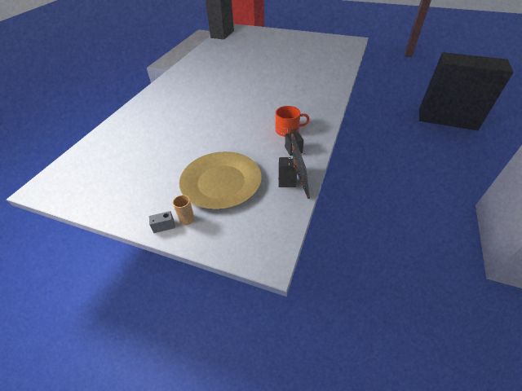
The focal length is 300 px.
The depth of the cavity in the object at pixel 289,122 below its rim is 0.08 meters.
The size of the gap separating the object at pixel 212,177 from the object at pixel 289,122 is 0.19 meters.
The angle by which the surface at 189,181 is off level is 17°.
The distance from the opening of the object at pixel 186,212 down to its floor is 0.08 meters.
